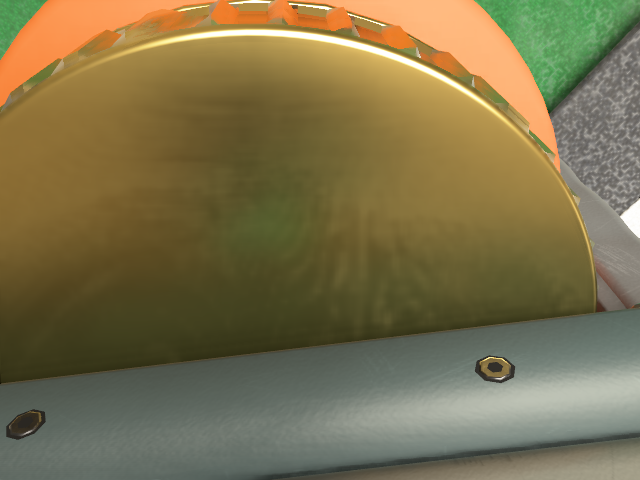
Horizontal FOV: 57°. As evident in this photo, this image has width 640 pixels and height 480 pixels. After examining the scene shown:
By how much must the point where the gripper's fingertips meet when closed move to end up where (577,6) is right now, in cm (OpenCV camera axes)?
(21.4, -15.3, 26.2)

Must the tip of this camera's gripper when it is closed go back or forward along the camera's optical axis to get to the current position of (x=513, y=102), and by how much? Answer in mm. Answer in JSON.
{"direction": "back", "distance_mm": 112}

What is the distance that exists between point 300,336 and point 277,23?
0.041 meters

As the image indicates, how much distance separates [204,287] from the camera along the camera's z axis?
3.01 inches

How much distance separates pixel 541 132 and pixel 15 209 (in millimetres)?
80

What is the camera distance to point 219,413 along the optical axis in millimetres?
72

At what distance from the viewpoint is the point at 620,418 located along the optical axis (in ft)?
0.211

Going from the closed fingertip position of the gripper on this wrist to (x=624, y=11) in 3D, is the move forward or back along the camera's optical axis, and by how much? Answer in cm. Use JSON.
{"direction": "forward", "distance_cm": 26.5}

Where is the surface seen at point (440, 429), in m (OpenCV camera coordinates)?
(0.013, 0.021, 0.066)

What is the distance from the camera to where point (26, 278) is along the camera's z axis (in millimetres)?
75

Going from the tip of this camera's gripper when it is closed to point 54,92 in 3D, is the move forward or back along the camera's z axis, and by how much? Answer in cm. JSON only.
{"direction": "back", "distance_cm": 14.3}

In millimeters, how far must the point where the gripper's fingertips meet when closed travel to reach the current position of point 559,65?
371

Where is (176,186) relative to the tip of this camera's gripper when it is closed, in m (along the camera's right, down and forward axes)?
(-0.006, 0.024, -0.137)

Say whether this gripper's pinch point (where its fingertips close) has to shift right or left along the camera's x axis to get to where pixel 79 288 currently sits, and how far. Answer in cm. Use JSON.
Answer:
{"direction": "left", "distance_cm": 1.9}

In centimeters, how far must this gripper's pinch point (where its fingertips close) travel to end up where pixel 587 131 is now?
38.5

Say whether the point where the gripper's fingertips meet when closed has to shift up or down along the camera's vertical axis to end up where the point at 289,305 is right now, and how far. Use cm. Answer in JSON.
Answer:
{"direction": "down", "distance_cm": 3.9}

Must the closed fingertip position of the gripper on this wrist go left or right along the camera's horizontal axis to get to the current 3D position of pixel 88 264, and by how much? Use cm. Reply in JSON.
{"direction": "left", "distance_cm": 1.8}

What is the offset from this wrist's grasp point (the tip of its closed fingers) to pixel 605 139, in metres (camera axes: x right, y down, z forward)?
(0.255, -0.055, 0.301)

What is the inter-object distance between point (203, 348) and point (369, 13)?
0.052 m

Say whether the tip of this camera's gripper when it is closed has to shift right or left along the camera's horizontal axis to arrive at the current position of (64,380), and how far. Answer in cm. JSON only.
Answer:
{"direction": "left", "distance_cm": 2.3}
